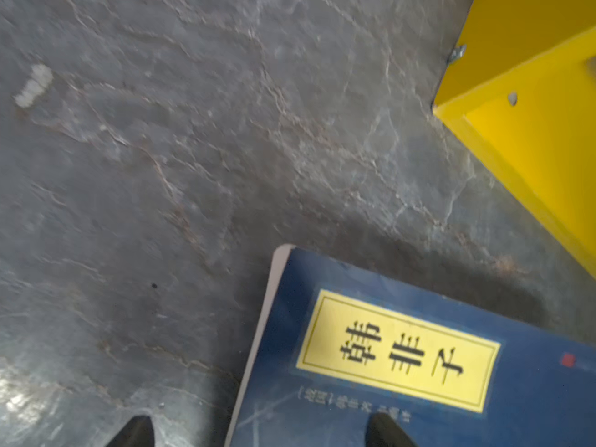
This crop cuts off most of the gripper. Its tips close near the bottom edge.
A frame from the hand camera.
fingertips → the navy book located at x=499, y=395 (mm): 118
